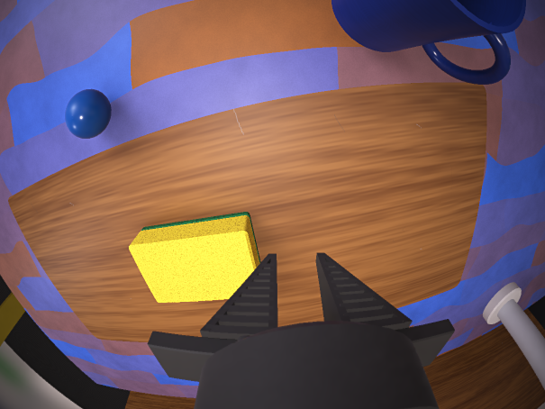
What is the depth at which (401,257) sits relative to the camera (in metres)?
0.241

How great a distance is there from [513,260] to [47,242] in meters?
0.673

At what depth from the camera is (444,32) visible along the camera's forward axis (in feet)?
0.266

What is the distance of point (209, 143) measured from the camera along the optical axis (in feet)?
0.614

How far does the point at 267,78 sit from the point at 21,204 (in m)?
0.321

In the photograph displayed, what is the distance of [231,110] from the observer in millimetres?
177

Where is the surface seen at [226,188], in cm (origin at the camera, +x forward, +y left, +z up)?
(20.3, 3.8, 1.3)

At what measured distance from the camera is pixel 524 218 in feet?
0.760

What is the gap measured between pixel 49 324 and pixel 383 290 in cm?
56.3

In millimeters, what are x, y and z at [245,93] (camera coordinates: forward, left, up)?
(172, 20, 82)

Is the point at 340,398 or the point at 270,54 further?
the point at 270,54

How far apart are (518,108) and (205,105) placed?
0.326m

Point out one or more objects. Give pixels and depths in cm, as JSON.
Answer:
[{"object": "mug", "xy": [430, 12], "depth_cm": 7.0}, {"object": "sponge", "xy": [196, 257], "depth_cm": 19.0}, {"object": "ball", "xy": [87, 113], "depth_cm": 13.7}]

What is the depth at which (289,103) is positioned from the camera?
6.93 inches

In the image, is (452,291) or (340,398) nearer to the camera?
(340,398)

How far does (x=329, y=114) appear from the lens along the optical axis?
180mm

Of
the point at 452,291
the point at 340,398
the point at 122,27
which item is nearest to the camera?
the point at 340,398

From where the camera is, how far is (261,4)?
0.143 metres
